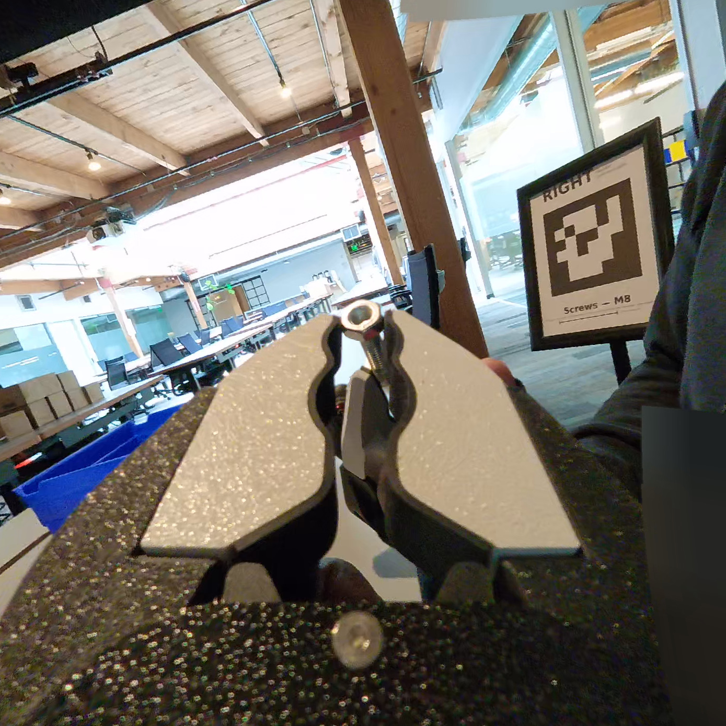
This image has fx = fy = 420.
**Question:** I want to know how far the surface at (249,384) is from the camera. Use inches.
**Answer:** That's 3.8 in.

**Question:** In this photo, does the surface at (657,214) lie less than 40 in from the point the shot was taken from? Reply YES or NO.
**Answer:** YES.

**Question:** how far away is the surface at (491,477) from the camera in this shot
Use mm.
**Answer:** 76 mm.

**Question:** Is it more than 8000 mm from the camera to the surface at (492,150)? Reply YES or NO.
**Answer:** NO.

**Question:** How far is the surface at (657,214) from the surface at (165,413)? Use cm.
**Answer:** ~77.9 cm

